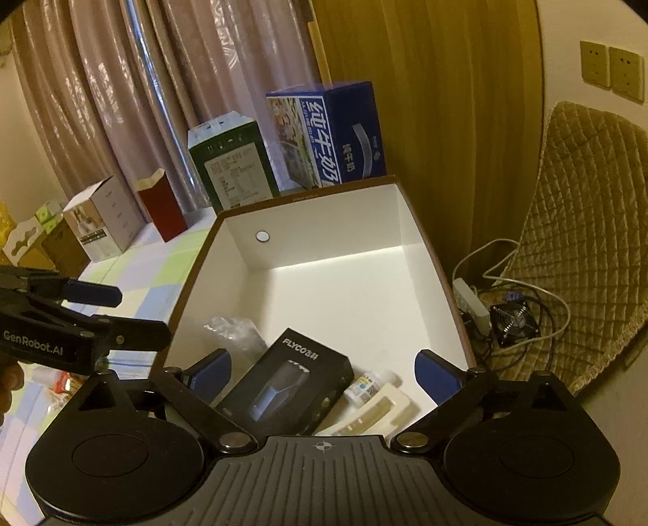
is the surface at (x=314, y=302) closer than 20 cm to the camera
no

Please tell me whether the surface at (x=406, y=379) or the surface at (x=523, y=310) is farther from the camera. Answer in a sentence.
The surface at (x=523, y=310) is the farther one.

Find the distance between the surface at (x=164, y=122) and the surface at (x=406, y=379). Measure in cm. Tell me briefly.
roughly 155.1 cm

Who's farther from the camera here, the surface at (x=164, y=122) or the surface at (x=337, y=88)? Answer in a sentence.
That would be the surface at (x=164, y=122).

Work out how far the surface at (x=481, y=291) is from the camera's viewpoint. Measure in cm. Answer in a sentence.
The depth is 75.1 cm.

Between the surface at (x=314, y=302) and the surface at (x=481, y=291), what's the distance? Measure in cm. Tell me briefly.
Roughly 56.6 cm.

